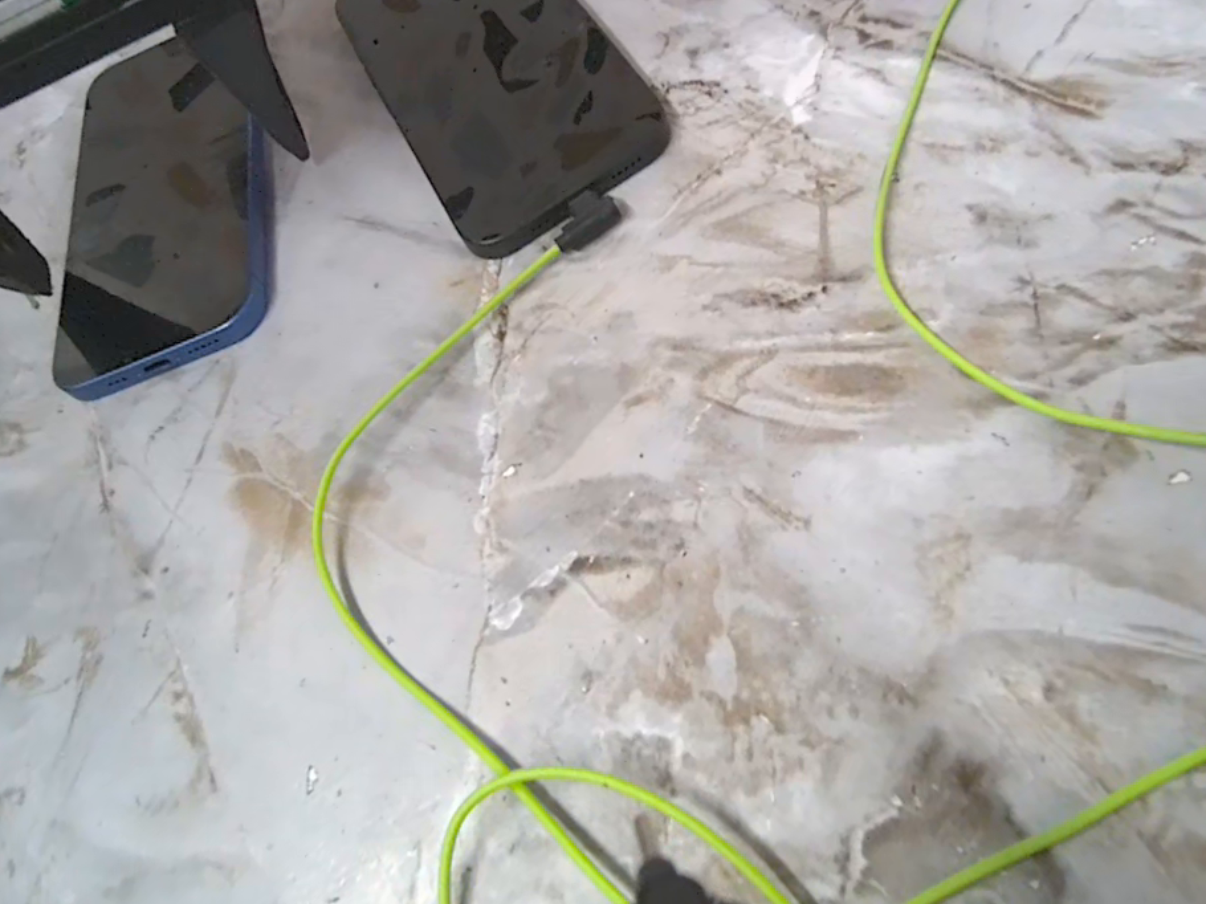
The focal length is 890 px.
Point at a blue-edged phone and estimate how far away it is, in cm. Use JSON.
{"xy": [167, 240], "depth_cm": 29.2}
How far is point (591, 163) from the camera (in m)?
0.263
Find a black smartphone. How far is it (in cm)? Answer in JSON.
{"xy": [529, 118], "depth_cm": 27.8}
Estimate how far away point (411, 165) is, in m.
0.293
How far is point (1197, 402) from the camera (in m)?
0.195
